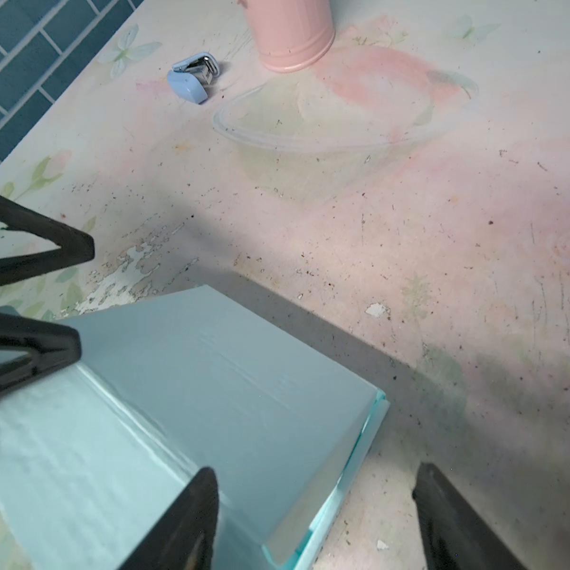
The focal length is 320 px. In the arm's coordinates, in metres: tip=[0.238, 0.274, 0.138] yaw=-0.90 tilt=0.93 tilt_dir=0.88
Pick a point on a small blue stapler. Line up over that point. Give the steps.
Small blue stapler: pixel (191, 74)
Spot straight below the gripper: (360, 469)
Gap right in the image ≈ -0.161 m
Gap up in the image ≈ 0.379 m
Image right, in the arm's axes = (cos(yaw), sin(yaw)) = (cos(-0.90), sin(-0.90)) = (0.622, -0.783)
Image up, in the arm's axes = (-sin(yaw), cos(yaw)) = (0.783, 0.622)
Move = gap right × image right + gap up × image up = -0.161 × (0.622, -0.783) + 0.379 × (0.783, 0.622) = (0.197, 0.362) m
Target = tip + move = (0.238, 0.274) + (0.197, 0.362) = (0.435, 0.636) m
Length of the move = √(0.197² + 0.362²) = 0.412 m
Lined up before moving (within 0.02 m)? 0.412 ≥ 0.02, so no
